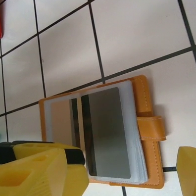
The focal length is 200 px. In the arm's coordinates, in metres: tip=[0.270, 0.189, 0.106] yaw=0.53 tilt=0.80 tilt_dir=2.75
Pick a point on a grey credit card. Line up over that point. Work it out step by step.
Grey credit card: pixel (108, 133)
Where the gripper would land: (178, 136)
Gap right in the picture ≈ -0.064 m
Gap up in the picture ≈ 0.002 m
Picture right, in the arm's axes = (cos(yaw), sin(yaw)) = (cos(0.53), sin(0.53)) = (0.863, 0.506)
Picture up, in the arm's axes = (-sin(yaw), cos(yaw)) = (-0.506, 0.863)
Move = gap right × picture right + gap up × picture up = -0.064 × (0.863, 0.506) + 0.002 × (-0.506, 0.863) = (-0.056, -0.031) m
Target = tip + move = (0.270, 0.189) + (-0.056, -0.031) = (0.214, 0.158) m
Distance to move = √((-0.056)² + (-0.031)²) = 0.064 m
Already lined up (within 0.02 m)? 0.064 ≥ 0.02, so no
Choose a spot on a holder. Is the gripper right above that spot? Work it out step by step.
Holder: pixel (152, 128)
Where the gripper would land: (178, 136)
Gap right in the picture ≈ -0.019 m
Gap up in the picture ≈ 0.008 m
Picture right, in the arm's axes = (cos(yaw), sin(yaw)) = (cos(0.53), sin(0.53)) = (0.863, 0.506)
Picture up, in the arm's axes = (-sin(yaw), cos(yaw)) = (-0.506, 0.863)
Move = gap right × picture right + gap up × picture up = -0.019 × (0.863, 0.506) + 0.008 × (-0.506, 0.863) = (-0.020, -0.003) m
Target = tip + move = (0.270, 0.189) + (-0.020, -0.003) = (0.250, 0.186) m
Distance to move = √((-0.020)² + (-0.003)²) = 0.02022 m
Lined up (within 0.02 m)? 0.02022 ≥ 0.02, so no
